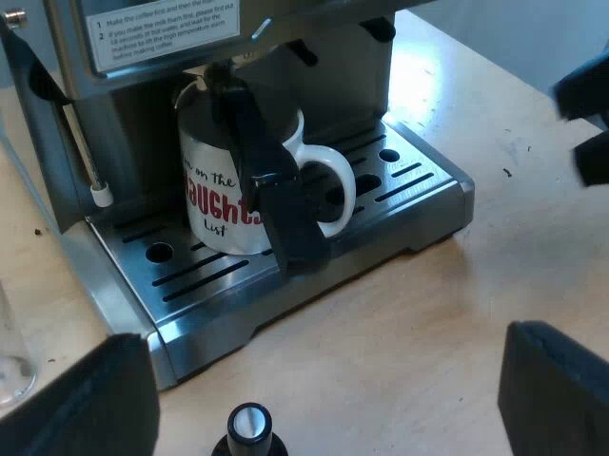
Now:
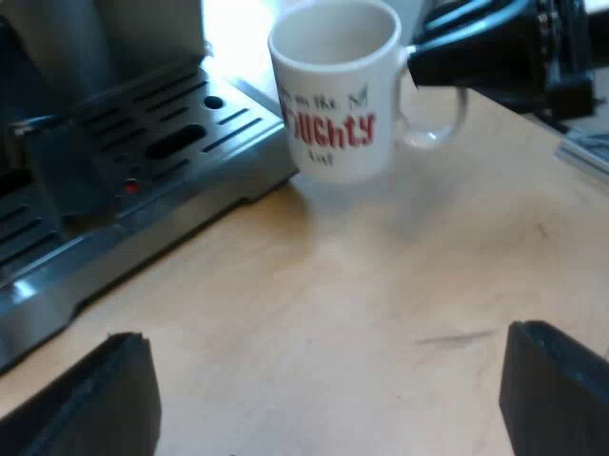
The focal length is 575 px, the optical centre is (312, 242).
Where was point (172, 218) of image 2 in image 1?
[344, 261]
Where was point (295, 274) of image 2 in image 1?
[451, 328]
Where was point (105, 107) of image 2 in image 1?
hidden
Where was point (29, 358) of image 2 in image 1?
[209, 369]
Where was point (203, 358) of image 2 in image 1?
[357, 396]
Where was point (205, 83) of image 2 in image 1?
[383, 136]
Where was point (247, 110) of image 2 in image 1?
[420, 165]
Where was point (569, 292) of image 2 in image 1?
out of view
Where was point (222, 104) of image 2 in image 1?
[396, 158]
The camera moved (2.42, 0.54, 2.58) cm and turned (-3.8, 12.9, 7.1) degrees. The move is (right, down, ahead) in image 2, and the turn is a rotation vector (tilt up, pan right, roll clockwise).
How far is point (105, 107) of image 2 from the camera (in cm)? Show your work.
In image 1: hidden, so can't triangulate
Depth ~ 45.3 cm
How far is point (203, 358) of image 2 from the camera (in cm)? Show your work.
In image 1: (357, 396)
Lens distortion: small
Corrected for the turn = (357, 396) rotated by (3.8, -12.9, -7.1) degrees = (244, 358)
Parallax in x = 244 - 203 = 41 px
Pixels from centre = 244 - 312 = -68 px
Depth = (focal length * move right - pixels from centre * move ahead) / parallax = (575 * 2.42 - (-68) * 2.58) / 41 = (1391.5 - (-175.44)) / 41 = 1566.94 / 41 = 38.2 cm
